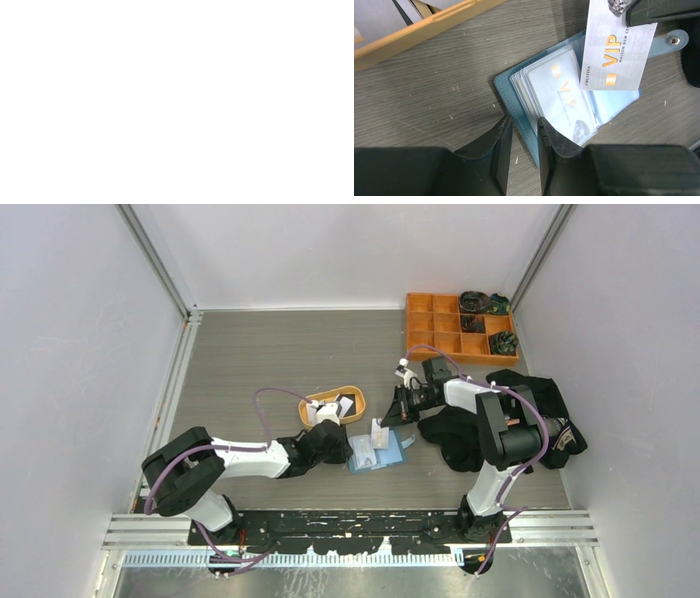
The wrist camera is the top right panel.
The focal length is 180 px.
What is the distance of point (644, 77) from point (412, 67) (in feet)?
0.840

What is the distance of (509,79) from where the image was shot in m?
0.145

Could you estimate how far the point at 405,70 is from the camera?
0.120m

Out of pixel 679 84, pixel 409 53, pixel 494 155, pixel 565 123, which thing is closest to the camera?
pixel 494 155

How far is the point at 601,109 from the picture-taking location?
189 mm

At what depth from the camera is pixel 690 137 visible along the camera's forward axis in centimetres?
30.0

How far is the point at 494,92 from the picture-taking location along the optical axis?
0.148 m

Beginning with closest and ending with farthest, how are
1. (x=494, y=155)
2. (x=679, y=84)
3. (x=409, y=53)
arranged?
(x=494, y=155)
(x=409, y=53)
(x=679, y=84)

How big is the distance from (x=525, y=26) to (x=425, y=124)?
0.113m

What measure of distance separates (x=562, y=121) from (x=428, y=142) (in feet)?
0.365

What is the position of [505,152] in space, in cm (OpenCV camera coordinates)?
(-1.3, 3.3, 10.8)

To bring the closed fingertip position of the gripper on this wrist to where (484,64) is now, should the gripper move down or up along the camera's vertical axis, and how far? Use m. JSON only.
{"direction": "up", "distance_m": 0.045}

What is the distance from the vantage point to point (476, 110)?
0.473 ft

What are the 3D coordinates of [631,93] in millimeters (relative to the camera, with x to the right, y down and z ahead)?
(122, -6, 204)

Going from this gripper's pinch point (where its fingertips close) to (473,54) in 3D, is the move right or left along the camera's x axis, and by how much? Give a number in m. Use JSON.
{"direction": "left", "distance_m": 0.039}

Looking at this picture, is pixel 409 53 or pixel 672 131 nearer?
pixel 409 53

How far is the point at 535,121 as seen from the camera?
154 mm

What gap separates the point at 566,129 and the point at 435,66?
4.74 inches

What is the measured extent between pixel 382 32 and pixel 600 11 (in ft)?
0.489

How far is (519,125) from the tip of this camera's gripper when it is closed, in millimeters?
8

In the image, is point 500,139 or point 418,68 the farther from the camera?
point 418,68

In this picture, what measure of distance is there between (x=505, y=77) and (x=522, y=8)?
2.39 inches

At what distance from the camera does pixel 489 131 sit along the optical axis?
10.5cm

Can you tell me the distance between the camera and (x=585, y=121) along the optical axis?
17.4 cm

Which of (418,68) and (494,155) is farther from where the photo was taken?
(418,68)

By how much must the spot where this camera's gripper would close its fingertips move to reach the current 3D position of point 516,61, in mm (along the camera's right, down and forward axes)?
(-7, -51, 3)

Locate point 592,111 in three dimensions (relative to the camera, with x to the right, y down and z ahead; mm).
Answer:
(67, 13, 179)
